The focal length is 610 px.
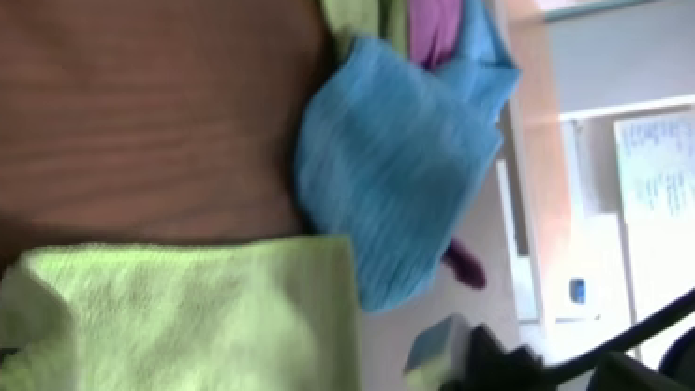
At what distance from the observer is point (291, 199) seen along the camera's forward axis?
1.001 ft

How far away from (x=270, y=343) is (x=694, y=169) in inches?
131.82

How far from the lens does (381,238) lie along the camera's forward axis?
36.4 centimetres

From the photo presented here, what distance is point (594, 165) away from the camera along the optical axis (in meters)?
3.273

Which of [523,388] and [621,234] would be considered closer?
[523,388]

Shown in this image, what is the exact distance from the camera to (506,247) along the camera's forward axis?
0.981 meters

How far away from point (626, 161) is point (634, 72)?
46.3cm

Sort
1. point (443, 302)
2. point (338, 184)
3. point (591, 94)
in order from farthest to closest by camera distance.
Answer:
1. point (591, 94)
2. point (443, 302)
3. point (338, 184)

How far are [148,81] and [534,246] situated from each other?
1.213 m

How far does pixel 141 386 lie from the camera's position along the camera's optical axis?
0.194 m

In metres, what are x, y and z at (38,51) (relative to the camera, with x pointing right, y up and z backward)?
(-0.088, 0.041, -0.165)

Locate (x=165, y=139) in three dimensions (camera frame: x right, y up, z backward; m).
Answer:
(-0.066, 0.020, -0.216)

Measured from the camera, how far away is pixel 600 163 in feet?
10.701

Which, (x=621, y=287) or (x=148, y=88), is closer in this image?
(x=148, y=88)

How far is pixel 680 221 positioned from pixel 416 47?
3235 millimetres

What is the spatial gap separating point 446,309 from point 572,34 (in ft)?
9.133

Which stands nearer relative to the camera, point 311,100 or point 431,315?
point 311,100

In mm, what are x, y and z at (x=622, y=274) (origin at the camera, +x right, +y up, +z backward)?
(1479, -421, -3405)

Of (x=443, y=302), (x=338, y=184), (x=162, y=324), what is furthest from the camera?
(x=443, y=302)

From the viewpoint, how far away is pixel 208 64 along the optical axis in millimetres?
246

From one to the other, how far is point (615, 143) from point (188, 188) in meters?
3.318

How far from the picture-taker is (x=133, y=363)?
0.625 feet

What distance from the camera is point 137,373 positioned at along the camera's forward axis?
7.56 inches
